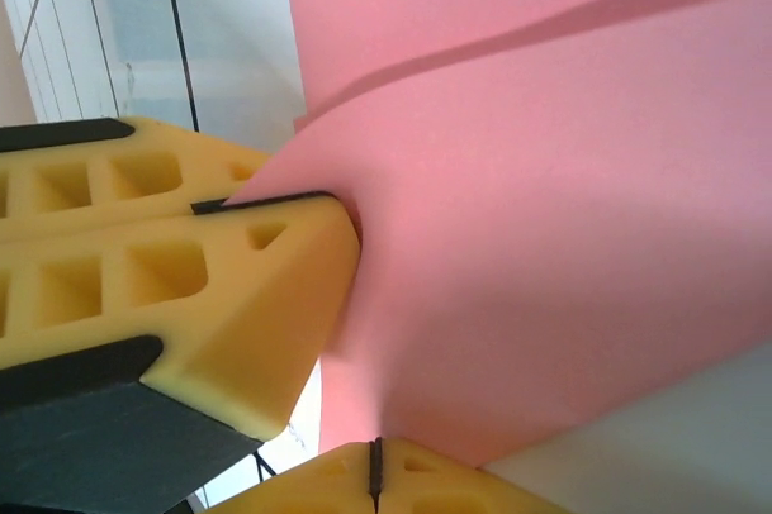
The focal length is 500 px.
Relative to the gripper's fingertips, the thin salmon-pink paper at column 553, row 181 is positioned 18 millimetres right, 58 millimetres up and 14 millimetres back.
